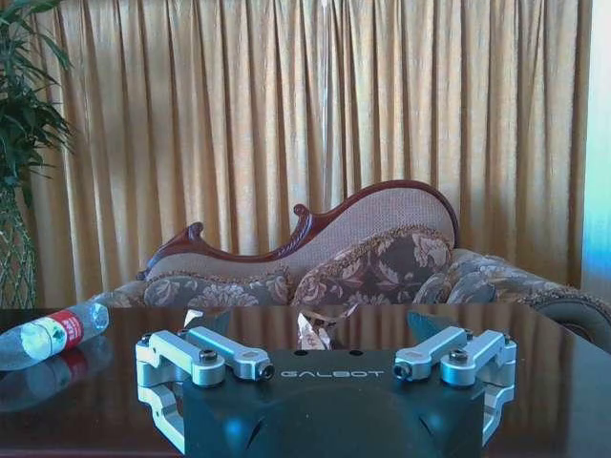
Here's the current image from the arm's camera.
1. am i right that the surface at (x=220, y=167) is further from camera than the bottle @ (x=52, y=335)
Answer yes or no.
Yes
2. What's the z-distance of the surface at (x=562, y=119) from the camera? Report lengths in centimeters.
234.1 centimeters
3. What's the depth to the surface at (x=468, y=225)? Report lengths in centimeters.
246.1 centimeters
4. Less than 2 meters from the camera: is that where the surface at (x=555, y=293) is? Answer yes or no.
Yes
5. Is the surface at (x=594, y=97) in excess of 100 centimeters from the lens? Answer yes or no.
Yes
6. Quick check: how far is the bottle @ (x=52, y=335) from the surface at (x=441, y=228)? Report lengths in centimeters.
168.5 centimeters
